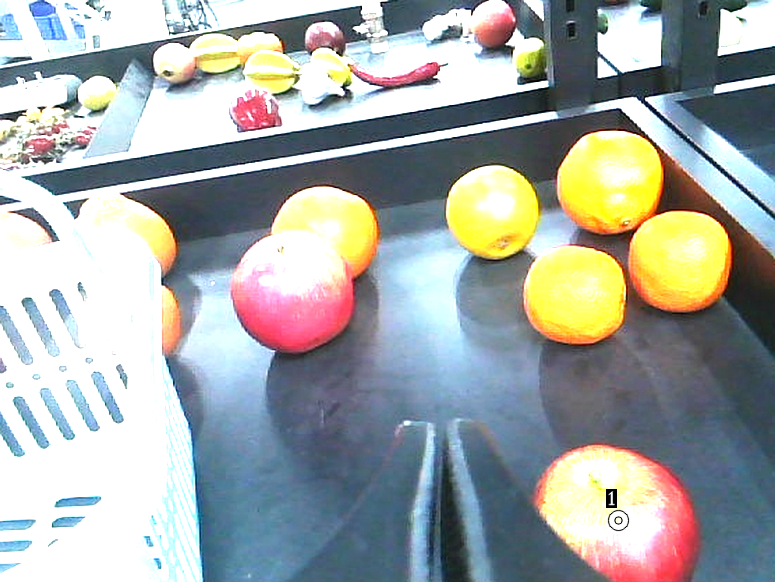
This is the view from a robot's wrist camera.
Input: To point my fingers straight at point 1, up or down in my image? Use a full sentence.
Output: Judging by the wrist camera, the tool tip reaches alignment with point 1 by moving down.
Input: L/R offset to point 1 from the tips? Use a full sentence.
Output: The side-to-side move that centers the gripper on point 1 is 0.081 m to the right.
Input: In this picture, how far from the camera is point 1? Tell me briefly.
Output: The photo places point 1 at a depth of 0.302 m.
